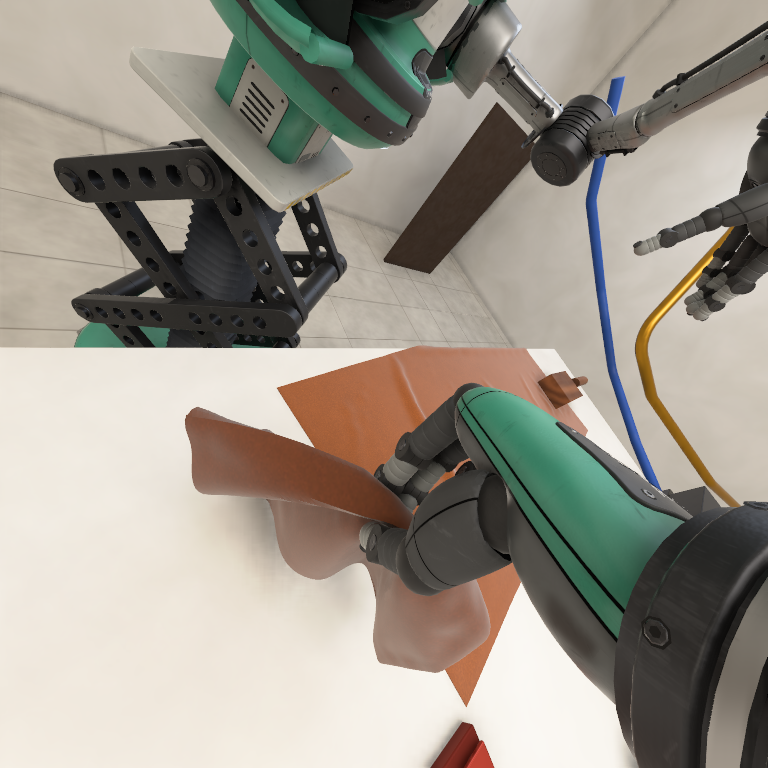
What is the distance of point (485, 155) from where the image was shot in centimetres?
192.9

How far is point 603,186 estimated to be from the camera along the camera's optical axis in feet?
7.795

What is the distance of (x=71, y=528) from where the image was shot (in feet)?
0.796

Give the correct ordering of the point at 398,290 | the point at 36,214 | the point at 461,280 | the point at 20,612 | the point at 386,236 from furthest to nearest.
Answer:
the point at 461,280 → the point at 386,236 → the point at 398,290 → the point at 36,214 → the point at 20,612

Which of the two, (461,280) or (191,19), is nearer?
(191,19)

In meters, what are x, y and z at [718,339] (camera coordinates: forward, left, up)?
(2.004, -2.122, 0.282)

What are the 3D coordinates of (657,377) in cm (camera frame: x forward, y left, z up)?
(223.2, -193.3, 4.6)

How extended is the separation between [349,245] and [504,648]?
2290 millimetres

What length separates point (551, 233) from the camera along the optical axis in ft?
8.722

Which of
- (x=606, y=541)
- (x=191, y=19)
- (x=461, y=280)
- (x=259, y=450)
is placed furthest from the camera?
(x=461, y=280)

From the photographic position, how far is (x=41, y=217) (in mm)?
1106

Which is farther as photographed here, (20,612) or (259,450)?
(20,612)

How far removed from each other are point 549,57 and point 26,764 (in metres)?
3.238

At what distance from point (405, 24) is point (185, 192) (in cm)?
30.9

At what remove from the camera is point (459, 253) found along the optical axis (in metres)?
3.310

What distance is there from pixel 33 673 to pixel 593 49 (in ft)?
11.420

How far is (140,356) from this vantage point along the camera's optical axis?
13.25 inches

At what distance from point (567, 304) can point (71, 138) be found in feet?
10.324

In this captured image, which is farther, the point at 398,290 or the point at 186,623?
the point at 398,290

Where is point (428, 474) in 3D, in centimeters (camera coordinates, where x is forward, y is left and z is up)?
(18.2, -2.6, -5.2)

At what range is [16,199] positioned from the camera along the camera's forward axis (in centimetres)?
109.0

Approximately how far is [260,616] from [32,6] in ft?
7.005

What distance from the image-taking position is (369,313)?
1.934 meters
